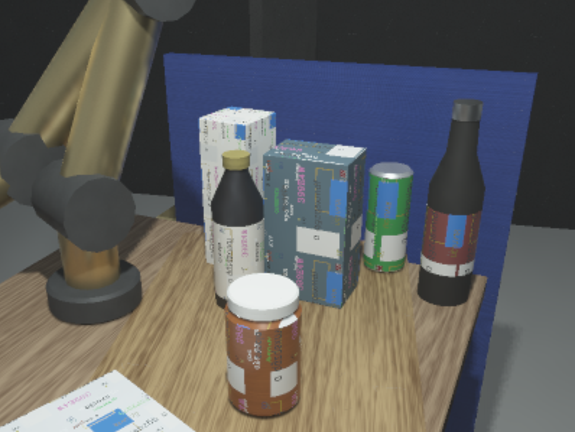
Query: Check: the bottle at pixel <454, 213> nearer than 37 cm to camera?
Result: No
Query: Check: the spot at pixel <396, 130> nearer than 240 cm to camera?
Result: Yes
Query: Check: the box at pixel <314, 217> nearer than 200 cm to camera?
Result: Yes
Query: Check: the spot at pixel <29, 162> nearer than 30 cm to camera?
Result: No
